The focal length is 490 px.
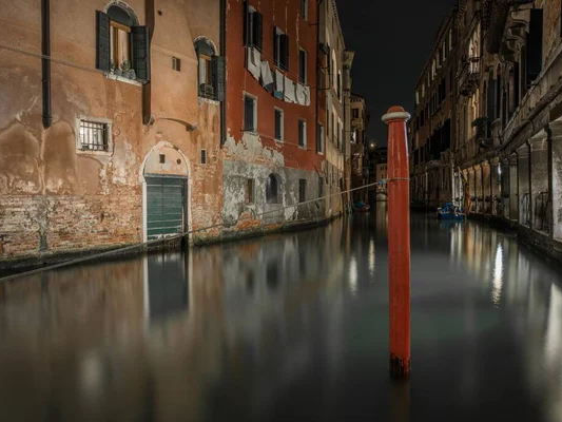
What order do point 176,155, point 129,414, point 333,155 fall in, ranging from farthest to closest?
point 333,155, point 176,155, point 129,414

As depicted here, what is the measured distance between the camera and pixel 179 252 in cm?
1329

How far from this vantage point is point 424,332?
5293 millimetres

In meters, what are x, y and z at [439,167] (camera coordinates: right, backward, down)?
(13.32, -41.39, -3.68)

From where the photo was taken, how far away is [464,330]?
5359 millimetres

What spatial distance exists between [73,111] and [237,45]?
24.3 feet

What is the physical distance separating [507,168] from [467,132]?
1114cm

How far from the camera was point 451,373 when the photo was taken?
4034 mm

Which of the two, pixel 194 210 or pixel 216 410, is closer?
pixel 216 410

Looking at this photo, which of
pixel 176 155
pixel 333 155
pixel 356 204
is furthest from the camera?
pixel 356 204

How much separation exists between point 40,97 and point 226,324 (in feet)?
26.1

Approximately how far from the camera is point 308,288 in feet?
26.1

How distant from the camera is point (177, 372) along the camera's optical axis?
410 cm

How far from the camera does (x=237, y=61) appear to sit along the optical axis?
17343 millimetres

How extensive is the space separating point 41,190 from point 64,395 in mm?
8365

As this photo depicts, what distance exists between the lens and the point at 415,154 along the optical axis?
54.9 m

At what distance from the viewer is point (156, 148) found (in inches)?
544

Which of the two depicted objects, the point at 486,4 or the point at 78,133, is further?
the point at 486,4

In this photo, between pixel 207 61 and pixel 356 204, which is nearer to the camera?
pixel 207 61

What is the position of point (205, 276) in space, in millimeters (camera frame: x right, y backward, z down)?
(-1407, -9199, 1223)

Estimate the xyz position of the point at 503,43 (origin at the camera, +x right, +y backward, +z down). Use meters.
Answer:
(7.35, -16.20, -5.52)

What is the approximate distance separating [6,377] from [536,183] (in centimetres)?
1285

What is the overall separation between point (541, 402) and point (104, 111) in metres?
11.5
